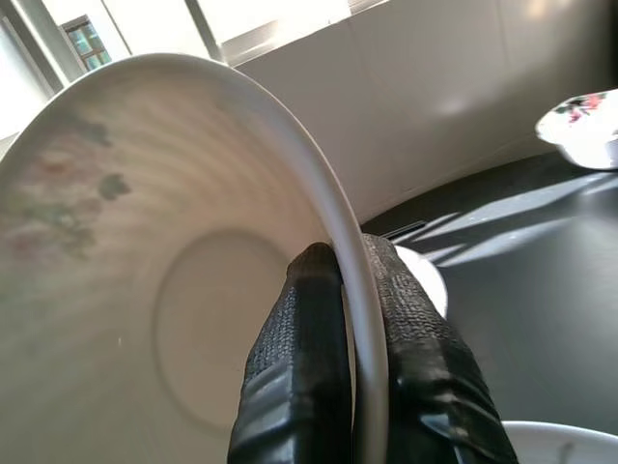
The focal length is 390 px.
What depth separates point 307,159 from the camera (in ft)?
0.228

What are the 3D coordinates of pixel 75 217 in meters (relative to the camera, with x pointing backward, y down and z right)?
(-0.129, -0.003, -0.078)

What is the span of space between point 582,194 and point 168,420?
1.444ft

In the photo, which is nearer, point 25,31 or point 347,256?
point 347,256

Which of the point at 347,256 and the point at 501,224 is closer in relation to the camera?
the point at 347,256

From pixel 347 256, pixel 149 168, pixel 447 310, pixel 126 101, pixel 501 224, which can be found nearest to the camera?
pixel 347 256

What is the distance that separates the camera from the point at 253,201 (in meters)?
0.131

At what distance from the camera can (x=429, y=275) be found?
311 millimetres

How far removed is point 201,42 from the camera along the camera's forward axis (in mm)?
503

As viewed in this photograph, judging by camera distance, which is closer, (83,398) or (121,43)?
(83,398)

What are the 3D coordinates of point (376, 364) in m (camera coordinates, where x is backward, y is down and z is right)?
(-0.059, 0.021, 0.010)

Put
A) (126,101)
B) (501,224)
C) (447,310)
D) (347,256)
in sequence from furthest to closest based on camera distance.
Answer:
(501,224) > (447,310) > (126,101) > (347,256)

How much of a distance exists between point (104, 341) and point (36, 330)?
0.023m

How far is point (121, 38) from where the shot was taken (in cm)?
52.2

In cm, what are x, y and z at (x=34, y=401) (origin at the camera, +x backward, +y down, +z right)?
(-13.3, 5.9, -9.4)

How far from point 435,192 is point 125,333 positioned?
1.555ft

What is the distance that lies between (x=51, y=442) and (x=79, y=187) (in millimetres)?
88

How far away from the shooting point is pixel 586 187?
1.372 feet

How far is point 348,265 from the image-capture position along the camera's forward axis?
0.067m

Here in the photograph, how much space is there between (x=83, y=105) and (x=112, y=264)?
64mm

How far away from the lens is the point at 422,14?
1.591 ft

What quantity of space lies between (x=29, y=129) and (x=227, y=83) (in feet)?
0.225

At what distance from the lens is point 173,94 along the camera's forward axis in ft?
0.287
